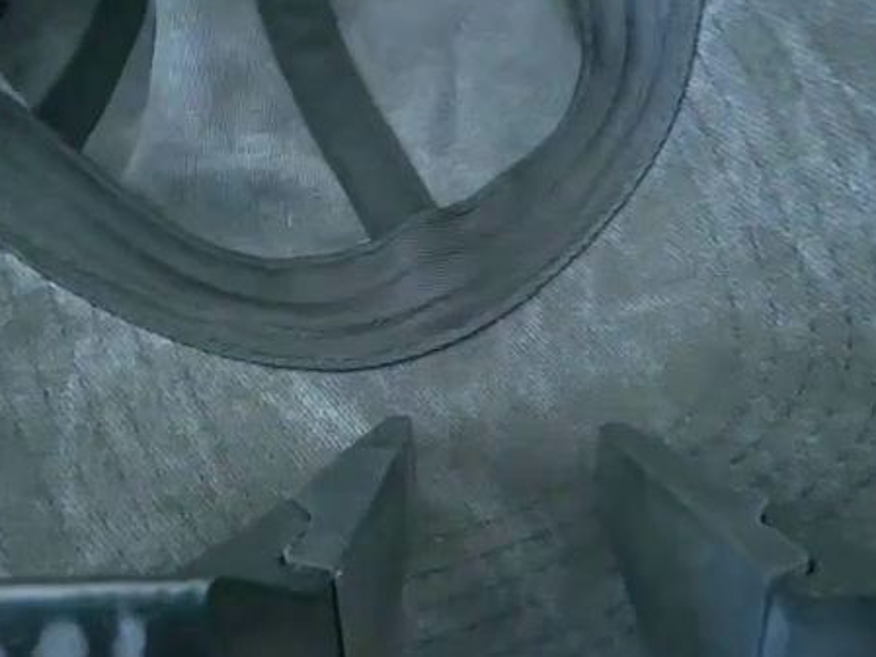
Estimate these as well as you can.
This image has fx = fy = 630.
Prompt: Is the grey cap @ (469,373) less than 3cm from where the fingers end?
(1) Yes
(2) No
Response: 1

